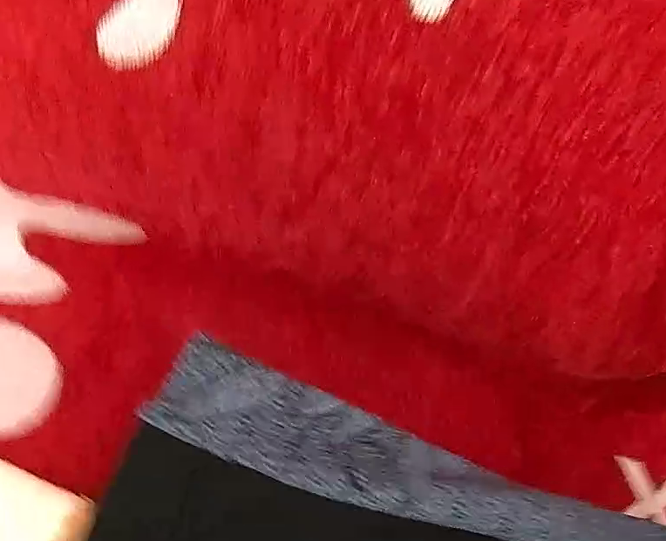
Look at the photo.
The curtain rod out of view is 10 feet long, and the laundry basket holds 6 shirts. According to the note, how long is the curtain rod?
10 feet
Estimate how far from the lens the spot at <295, 198> is. Answer in centimeters. Tell me briefly.
Around 21.5 cm.
What is the depth value of the red blanket at <327, 162>, in centimeters? Answer in a sentence.
Its depth is about 19.9 cm.
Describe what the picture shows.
A black fabric item with a grey-blue band lies against a fuzzy red blanket decorated with pale pink and white shapes.
Measure how far the red blanket at <327, 162> and the spot at <204, 469> are from each other. Answer in centimeters. Tell me briefly.
Somewhere around 13.3 cm.
Which one is more distant from the lens: the spot at <453, 458> or the spot at <356, 531>? Answer in a sentence.
That would be the spot at <453, 458>.
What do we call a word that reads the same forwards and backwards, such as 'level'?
A word that reads the same in both directions is called a palindrome.
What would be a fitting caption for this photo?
Dark fabric on a plush red blanket
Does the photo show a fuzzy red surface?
Yes, it does.
